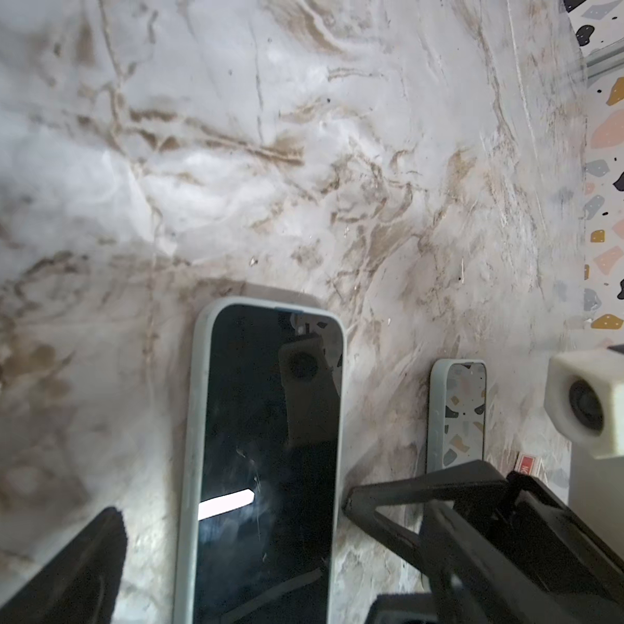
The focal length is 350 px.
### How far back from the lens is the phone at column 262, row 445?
138 mm

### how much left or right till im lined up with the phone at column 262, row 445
Left 4 mm

